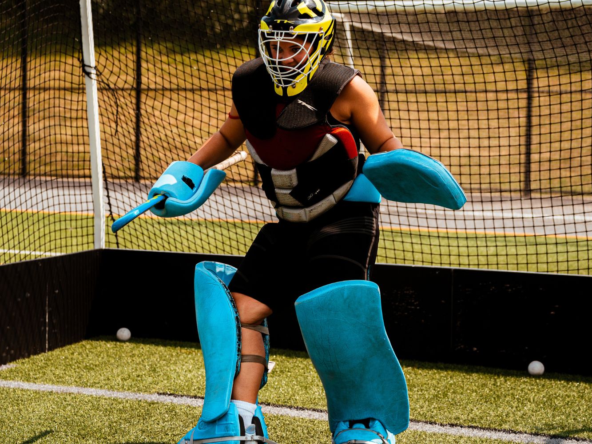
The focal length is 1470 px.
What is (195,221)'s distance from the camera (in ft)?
60.1

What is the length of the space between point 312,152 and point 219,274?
2.27 ft

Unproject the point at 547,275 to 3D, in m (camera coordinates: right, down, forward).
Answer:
(1.38, 0.30, 8.05)

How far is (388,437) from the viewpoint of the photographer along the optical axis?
491 cm

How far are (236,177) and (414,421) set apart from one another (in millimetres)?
17985

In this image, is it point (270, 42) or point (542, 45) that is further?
point (542, 45)

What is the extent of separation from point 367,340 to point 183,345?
451cm

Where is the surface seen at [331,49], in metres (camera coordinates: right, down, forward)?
(0.13, -0.61, 5.18)

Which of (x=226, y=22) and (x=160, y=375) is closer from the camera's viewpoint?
(x=160, y=375)

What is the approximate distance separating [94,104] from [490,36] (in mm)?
7861

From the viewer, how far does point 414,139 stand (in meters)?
26.5

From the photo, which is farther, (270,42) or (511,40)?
(511,40)

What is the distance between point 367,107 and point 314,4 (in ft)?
1.27

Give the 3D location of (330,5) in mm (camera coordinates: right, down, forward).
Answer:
(345, -2188, 14793)

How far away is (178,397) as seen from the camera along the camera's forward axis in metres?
7.24

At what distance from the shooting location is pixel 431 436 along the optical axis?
247 inches

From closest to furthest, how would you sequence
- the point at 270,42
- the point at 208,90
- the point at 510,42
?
the point at 270,42
the point at 208,90
the point at 510,42

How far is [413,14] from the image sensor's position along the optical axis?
15.6 meters

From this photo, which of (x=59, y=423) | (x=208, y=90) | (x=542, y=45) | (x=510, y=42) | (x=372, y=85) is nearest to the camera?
(x=59, y=423)

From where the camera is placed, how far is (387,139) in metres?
4.97

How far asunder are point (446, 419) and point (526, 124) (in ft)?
52.1

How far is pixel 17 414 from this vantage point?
6.61 metres

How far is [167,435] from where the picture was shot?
627 centimetres
